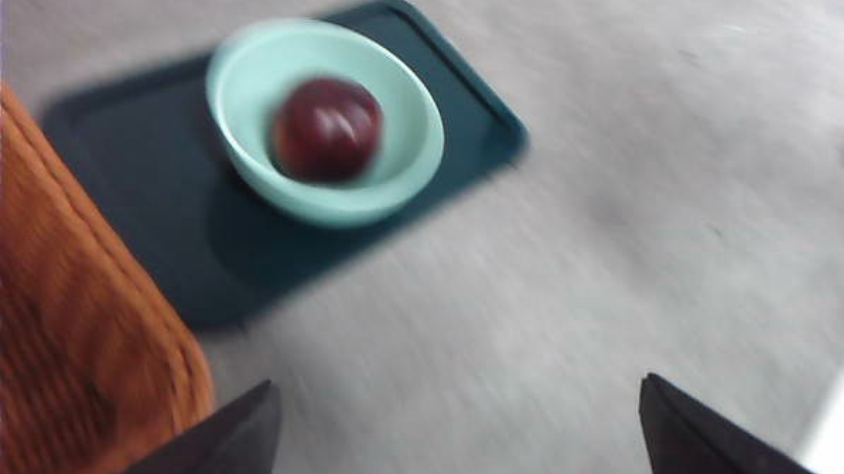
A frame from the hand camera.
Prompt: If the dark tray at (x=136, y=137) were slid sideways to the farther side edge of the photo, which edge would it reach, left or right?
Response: right

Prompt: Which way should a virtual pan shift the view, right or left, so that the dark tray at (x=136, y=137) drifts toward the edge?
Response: right

